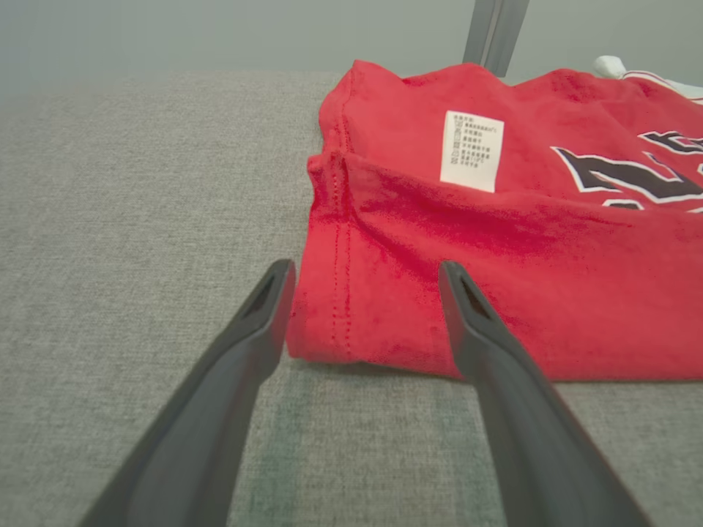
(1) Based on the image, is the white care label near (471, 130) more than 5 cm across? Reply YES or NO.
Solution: NO
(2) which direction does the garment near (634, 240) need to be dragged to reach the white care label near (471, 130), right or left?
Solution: Left
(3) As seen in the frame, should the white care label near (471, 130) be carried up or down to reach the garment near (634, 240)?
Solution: Down
